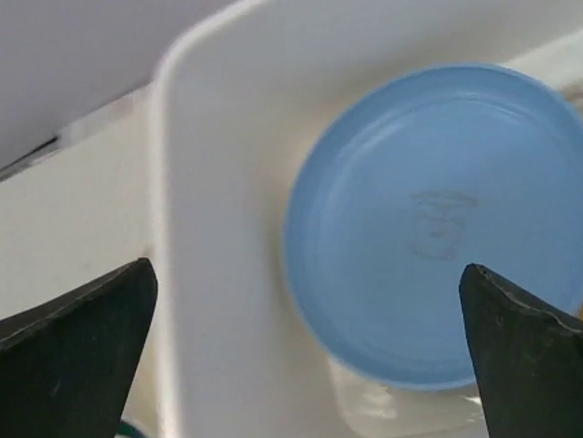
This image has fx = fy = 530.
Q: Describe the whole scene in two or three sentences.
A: A round light blue plate or lid lies inside a white plastic bin, with a pale, clear-looking item partly visible beneath it. Two dark gripper fingers reach in from the lower left and lower right. The image is somewhat blurry, with a pale surface and a grey area outside the bin on the left.
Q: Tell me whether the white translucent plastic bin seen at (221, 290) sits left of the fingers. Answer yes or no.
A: Yes.
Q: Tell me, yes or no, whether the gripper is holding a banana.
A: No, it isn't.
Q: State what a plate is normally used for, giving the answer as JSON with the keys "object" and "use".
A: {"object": "plate", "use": "holding or serving food"}
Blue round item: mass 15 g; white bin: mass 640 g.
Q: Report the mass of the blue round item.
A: 15 g
